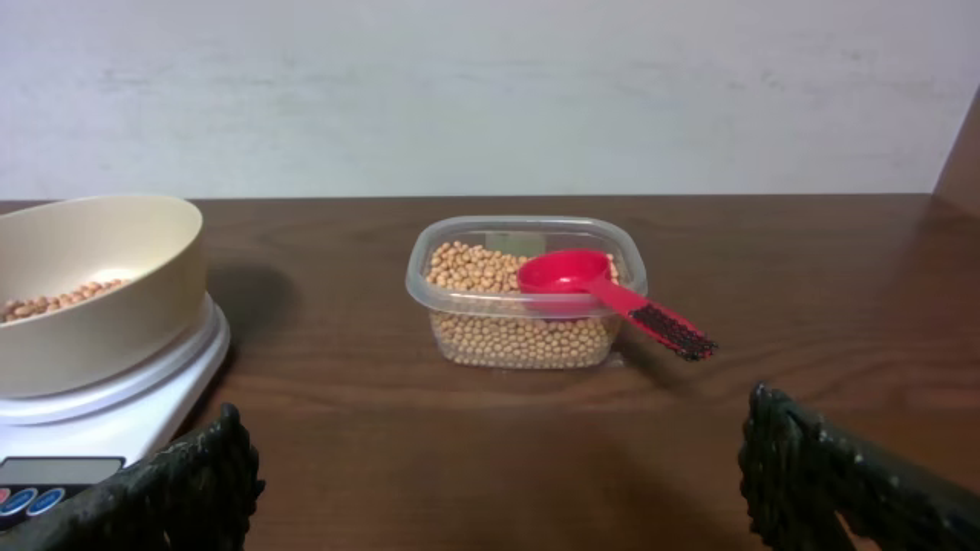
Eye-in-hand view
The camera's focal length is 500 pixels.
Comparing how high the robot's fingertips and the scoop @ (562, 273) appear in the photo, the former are lower.
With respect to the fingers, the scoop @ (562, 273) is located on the right.
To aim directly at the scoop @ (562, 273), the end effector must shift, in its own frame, down.
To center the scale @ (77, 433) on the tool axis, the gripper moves 23.1 centimeters left and 12.7 centimeters down.
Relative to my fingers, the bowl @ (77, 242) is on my left.
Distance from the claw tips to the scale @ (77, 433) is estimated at 29.9 centimeters.
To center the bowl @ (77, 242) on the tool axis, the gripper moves 30.1 centimeters left and 5.8 centimeters down.
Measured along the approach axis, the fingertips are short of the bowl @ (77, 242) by 26.3 centimeters.
